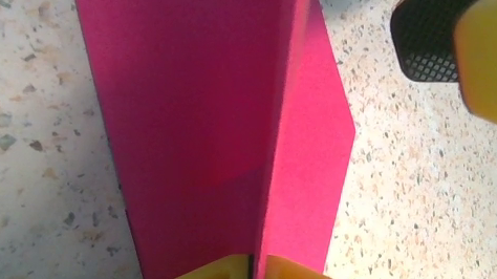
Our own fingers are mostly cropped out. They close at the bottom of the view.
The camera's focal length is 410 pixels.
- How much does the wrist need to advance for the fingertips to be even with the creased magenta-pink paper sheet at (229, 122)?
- 4 cm
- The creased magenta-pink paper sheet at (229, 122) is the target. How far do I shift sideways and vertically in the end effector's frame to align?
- 1 cm left and 2 cm up
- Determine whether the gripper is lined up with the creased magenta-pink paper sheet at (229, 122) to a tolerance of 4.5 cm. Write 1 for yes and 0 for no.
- 1
